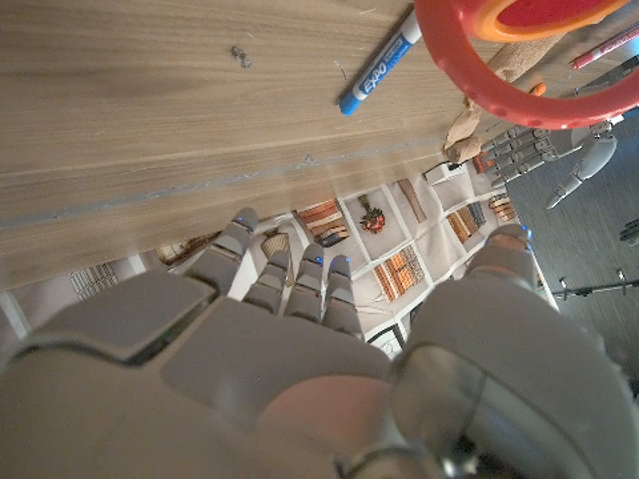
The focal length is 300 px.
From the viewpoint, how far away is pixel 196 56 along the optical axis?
207mm

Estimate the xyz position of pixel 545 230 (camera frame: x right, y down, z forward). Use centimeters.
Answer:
(151.9, -5.1, 193.5)

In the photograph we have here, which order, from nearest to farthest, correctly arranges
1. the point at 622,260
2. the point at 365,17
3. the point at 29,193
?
the point at 365,17 < the point at 29,193 < the point at 622,260

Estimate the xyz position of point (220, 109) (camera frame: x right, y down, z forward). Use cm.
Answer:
(-8.7, -10.6, 27.0)

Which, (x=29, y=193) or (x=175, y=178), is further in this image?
(x=175, y=178)

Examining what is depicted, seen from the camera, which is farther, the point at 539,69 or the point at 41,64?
the point at 539,69

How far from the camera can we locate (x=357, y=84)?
308 millimetres

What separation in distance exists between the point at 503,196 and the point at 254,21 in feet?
4.09

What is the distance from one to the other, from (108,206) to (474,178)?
3.830 ft

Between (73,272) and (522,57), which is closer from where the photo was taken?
(522,57)

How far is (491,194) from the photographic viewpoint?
1140mm

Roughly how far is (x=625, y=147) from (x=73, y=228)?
91.88 inches

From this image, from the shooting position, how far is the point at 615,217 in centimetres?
165.1

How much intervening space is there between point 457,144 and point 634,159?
1.56 meters

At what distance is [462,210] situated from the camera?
1103 mm

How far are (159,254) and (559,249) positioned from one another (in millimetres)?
2311

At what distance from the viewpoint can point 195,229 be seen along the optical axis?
0.56 meters

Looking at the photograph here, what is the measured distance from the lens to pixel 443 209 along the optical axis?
1055 millimetres

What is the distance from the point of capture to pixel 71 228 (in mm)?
366

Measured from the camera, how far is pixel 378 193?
0.92m

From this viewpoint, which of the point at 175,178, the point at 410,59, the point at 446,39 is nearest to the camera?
the point at 446,39

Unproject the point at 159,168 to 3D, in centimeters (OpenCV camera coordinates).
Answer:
(-16.7, -6.8, 32.0)

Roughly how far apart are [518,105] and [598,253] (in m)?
2.27
